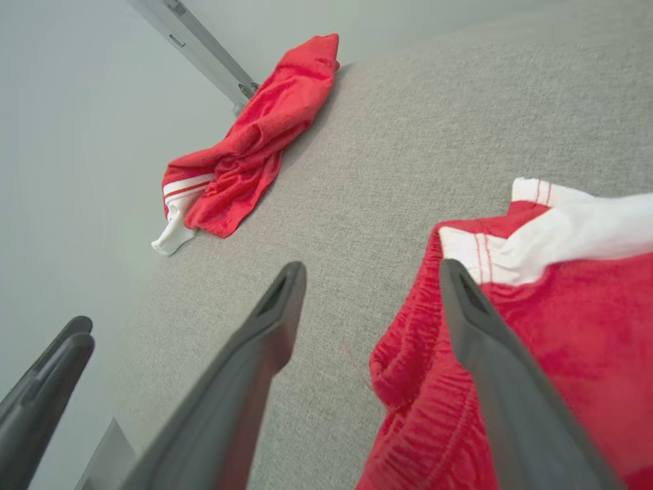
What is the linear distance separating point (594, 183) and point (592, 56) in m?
0.10

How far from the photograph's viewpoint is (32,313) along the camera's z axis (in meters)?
0.76

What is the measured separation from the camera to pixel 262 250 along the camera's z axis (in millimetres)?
305

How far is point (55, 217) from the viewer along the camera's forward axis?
0.77 m

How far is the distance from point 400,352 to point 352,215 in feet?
0.44

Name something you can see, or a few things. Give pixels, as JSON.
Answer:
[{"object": "folded red garment", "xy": [638, 341]}]

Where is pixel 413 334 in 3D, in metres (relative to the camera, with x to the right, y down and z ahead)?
(0.035, 0.036, 0.134)

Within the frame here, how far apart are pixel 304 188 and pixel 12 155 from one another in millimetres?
739

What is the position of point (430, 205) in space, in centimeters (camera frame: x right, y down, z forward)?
(6.6, -2.5, 20.8)

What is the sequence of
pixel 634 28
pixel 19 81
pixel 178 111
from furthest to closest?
1. pixel 178 111
2. pixel 19 81
3. pixel 634 28

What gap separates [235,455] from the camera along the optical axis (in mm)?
61

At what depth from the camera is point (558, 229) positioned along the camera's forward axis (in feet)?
0.35

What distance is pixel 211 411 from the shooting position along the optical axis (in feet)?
0.21

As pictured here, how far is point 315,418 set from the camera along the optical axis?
7.68 inches

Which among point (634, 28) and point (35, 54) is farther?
point (35, 54)

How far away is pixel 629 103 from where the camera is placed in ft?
0.52

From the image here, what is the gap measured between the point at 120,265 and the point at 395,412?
89.8 centimetres

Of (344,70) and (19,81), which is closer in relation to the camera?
(344,70)
